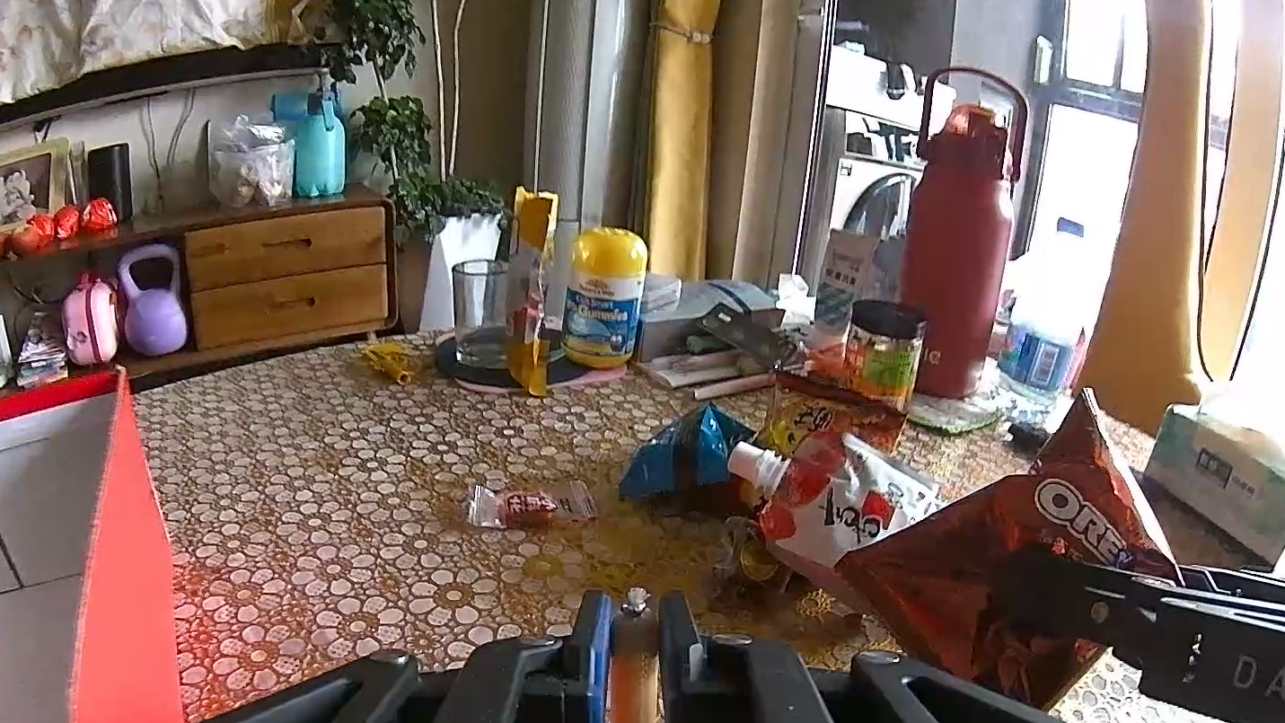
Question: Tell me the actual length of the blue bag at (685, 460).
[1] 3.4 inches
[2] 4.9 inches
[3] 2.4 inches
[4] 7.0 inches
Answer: [1]

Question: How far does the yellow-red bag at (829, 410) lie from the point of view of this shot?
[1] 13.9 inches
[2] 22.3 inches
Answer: [1]

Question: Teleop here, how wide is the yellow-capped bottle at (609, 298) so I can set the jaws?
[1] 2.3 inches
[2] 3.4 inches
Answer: [1]

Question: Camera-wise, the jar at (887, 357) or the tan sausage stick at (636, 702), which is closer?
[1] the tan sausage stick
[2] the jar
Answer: [1]

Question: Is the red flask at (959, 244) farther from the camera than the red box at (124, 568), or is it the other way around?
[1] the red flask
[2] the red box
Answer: [1]

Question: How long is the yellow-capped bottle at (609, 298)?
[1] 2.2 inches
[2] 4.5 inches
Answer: [2]

